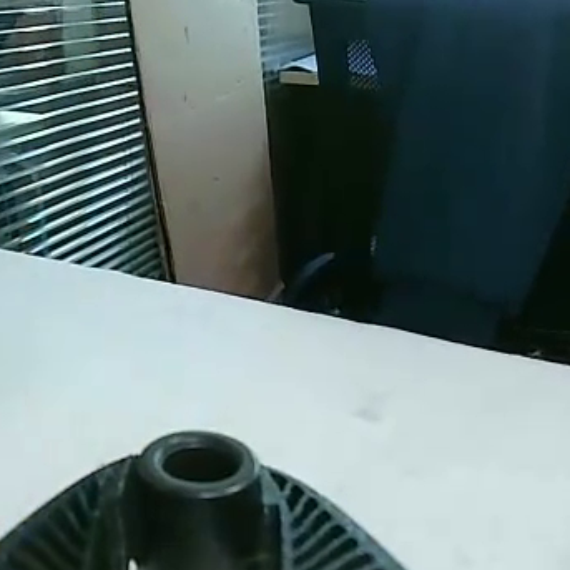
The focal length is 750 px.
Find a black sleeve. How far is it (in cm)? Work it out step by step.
Position in the image: (191, 560)
Edge pixels: (133, 549), (259, 553)
Span in pixels = sqrt((259 - 133)^2 + (553 - 549)^2) = 126 px
Real span: about 2.2 cm
Depth = focal length * real span / span in pixels = 750 * 2.2 / 126 = 13.1 cm
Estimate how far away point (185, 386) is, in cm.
42.1
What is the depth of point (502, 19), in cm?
44.2
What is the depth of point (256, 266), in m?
1.78
